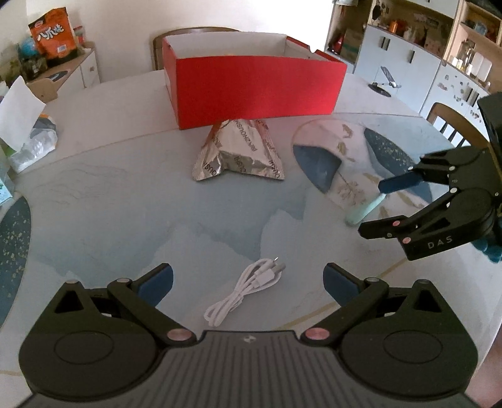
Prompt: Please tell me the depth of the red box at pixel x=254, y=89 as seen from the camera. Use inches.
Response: 11.9 inches

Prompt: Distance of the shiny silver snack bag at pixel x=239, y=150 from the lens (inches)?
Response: 9.8 inches

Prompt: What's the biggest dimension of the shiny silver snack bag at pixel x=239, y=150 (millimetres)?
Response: 89 millimetres

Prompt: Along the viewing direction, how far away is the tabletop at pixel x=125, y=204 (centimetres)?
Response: 22.5 centimetres

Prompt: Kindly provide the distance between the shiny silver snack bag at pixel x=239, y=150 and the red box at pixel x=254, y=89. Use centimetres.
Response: 12.1 centimetres

